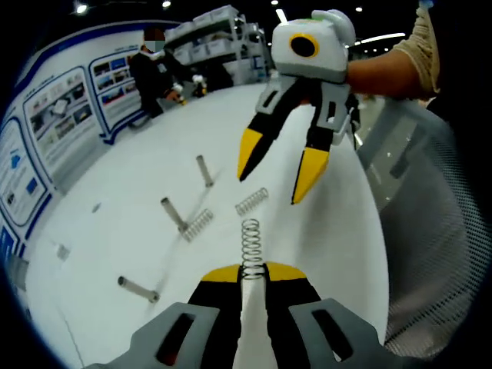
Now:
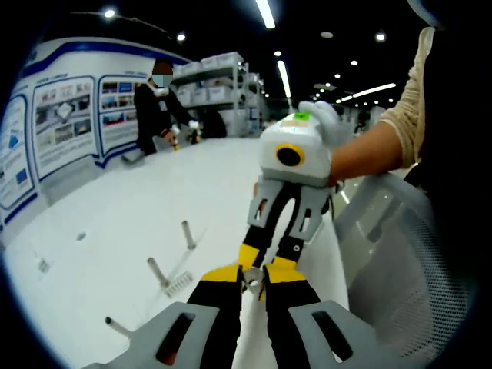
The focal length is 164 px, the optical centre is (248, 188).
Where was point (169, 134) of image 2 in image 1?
[172, 93]
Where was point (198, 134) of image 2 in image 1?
[204, 87]
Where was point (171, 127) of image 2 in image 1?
[174, 86]
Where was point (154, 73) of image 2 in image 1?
[146, 39]
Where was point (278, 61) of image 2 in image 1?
[277, 9]
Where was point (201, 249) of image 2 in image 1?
[219, 186]
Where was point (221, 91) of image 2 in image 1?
[221, 43]
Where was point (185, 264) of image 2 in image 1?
[204, 203]
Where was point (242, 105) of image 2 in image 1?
[245, 55]
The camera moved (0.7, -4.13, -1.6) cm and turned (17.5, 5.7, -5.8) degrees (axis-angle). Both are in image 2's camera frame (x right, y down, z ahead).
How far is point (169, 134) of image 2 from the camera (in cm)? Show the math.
Same point in image 1: (172, 93)
Lens distortion: too large to triangulate
Depth ≈ 116.9 cm
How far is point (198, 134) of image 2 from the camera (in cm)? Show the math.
Same point in image 1: (204, 87)
Lens distortion: too large to triangulate
Depth ≈ 146.0 cm
